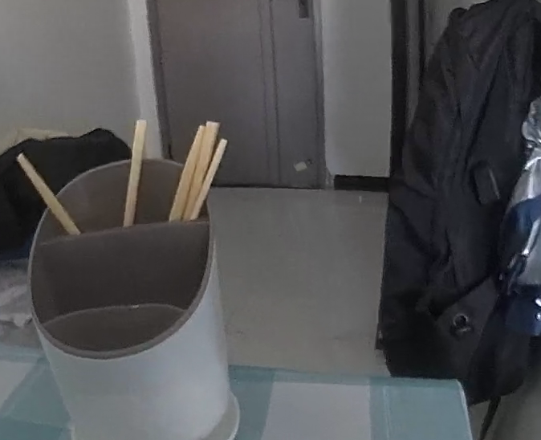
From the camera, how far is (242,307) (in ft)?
4.479

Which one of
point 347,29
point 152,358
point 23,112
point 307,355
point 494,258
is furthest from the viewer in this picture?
point 347,29

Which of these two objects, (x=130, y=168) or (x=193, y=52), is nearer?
(x=130, y=168)

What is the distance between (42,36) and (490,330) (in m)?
1.779

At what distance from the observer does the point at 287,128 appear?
251.3 cm

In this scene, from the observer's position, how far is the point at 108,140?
136.8 centimetres

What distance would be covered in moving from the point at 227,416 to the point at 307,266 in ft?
4.388

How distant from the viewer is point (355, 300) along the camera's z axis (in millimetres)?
1392

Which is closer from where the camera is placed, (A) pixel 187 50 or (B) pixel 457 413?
(B) pixel 457 413

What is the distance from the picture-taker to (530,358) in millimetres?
479

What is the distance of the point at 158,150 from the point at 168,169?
2402mm

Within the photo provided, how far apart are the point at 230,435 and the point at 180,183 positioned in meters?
0.159

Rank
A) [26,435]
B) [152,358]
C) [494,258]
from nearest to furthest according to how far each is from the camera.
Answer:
[152,358]
[26,435]
[494,258]

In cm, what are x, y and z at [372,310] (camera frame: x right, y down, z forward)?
(28.1, 24.0, 133.0)

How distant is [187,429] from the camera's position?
0.852 feet

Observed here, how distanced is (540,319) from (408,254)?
150mm

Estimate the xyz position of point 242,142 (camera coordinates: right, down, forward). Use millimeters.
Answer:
(-142, -410, 2577)

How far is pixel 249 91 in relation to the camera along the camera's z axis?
2.478 meters

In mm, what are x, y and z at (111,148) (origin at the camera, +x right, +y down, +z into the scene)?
(-445, -223, 1368)

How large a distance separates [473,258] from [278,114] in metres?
2.136

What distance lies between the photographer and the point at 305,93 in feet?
7.982

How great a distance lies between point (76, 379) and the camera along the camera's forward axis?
0.237 m

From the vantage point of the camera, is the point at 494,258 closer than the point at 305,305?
Yes
